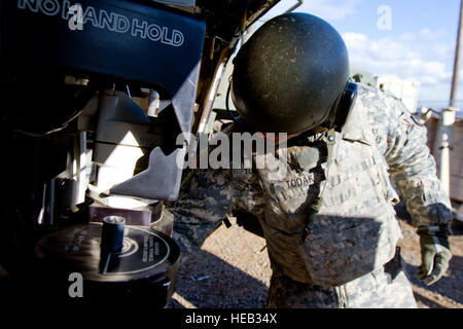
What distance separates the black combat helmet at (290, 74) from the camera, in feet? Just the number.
4.3

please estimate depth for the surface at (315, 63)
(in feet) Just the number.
4.3

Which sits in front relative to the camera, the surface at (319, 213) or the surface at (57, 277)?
surface at (57, 277)

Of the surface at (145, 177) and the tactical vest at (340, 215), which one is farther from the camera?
tactical vest at (340, 215)

